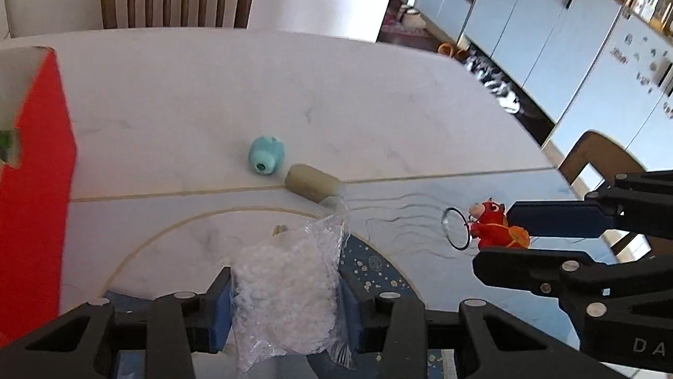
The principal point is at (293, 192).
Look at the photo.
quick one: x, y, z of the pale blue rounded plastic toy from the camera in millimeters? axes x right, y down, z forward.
(-17, -24, 336)
